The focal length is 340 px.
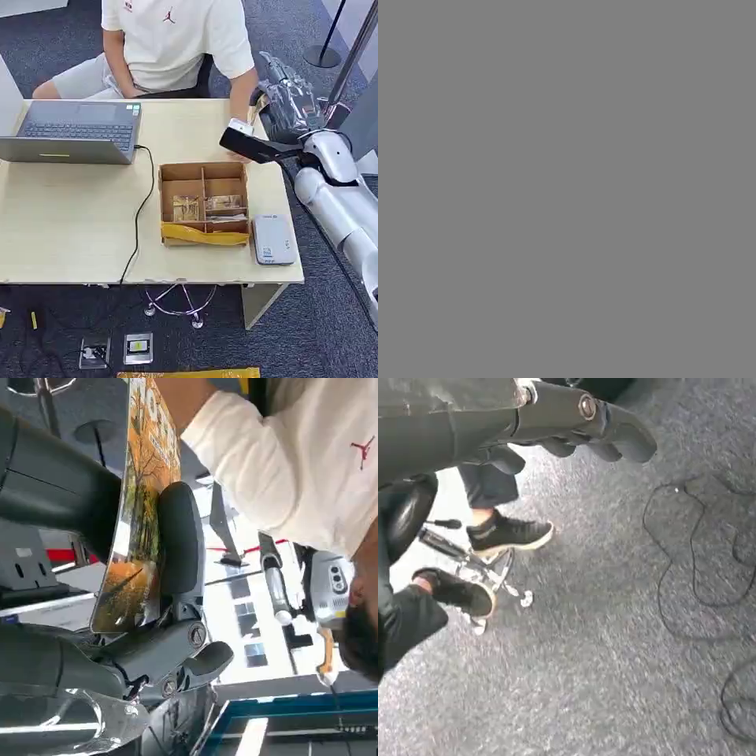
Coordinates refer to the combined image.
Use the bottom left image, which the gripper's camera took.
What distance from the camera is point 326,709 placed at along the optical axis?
341.5cm

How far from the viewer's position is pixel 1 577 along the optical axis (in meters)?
0.955

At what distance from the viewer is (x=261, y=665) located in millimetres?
5560

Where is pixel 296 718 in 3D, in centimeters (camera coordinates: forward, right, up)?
(343.7, 105.6, -150.4)

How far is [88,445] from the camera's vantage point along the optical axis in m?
2.258

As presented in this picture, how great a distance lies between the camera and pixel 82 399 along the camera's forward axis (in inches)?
69.60

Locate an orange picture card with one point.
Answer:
(138, 516)

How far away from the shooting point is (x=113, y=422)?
206.3 centimetres

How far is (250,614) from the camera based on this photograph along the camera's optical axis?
5.662 meters

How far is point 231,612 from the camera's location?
578.2 centimetres

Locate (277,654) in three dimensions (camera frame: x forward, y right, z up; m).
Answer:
(5.504, 1.389, -1.394)

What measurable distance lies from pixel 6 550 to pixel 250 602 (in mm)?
4974

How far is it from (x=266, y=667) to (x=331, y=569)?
4282mm
